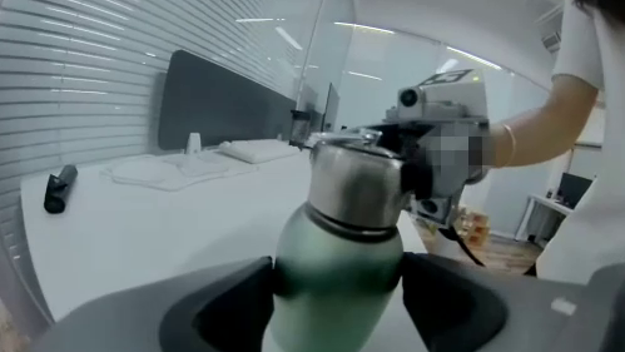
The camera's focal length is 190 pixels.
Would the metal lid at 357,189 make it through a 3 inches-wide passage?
Yes
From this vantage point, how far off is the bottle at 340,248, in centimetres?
6.5 centimetres
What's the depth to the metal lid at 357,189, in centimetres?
6.6 centimetres
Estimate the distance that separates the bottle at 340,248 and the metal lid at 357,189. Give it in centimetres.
2.3 centimetres
